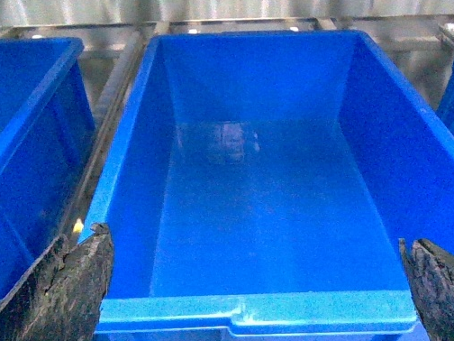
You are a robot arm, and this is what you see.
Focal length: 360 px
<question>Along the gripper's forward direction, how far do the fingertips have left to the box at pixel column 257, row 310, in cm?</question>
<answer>around 7.3cm</answer>
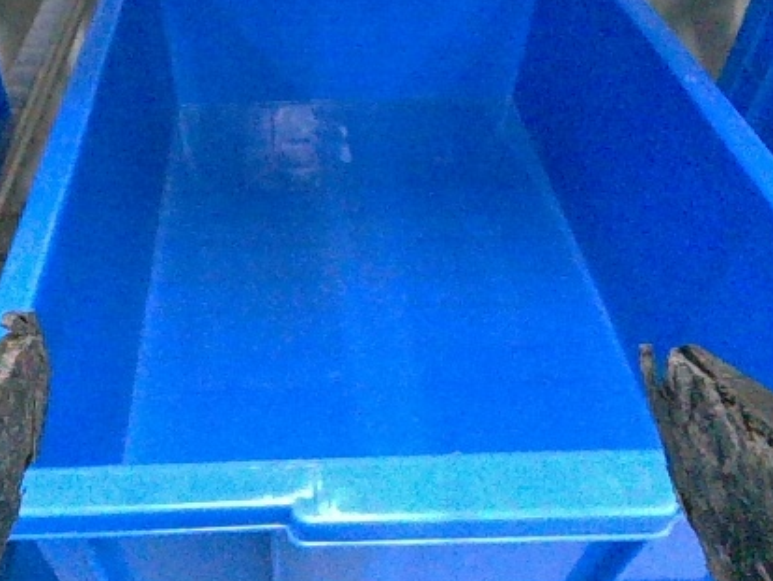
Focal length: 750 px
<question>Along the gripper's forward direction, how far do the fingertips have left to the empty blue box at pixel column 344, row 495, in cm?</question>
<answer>around 7.2cm</answer>
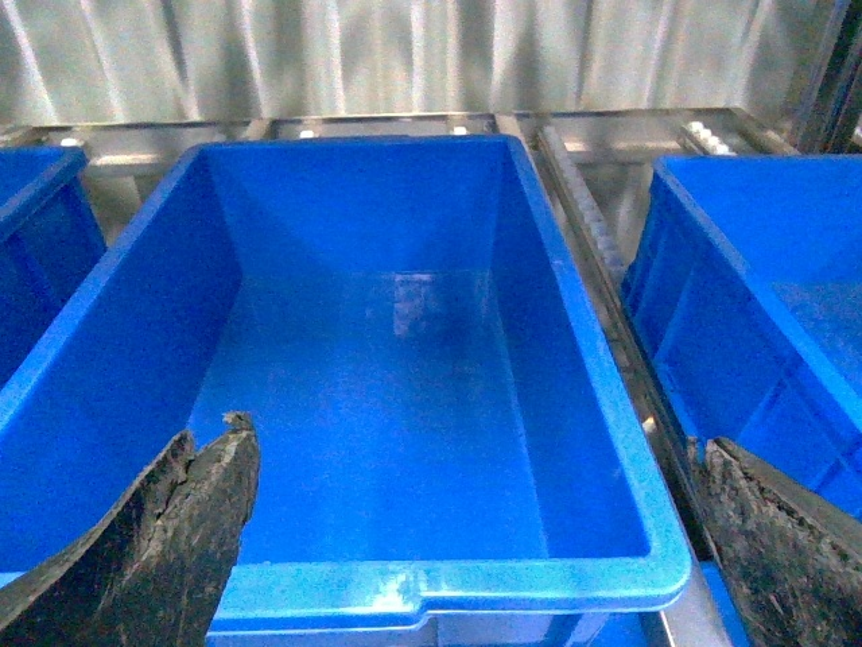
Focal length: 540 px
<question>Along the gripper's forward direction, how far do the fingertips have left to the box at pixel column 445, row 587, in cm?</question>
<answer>around 5.8cm</answer>
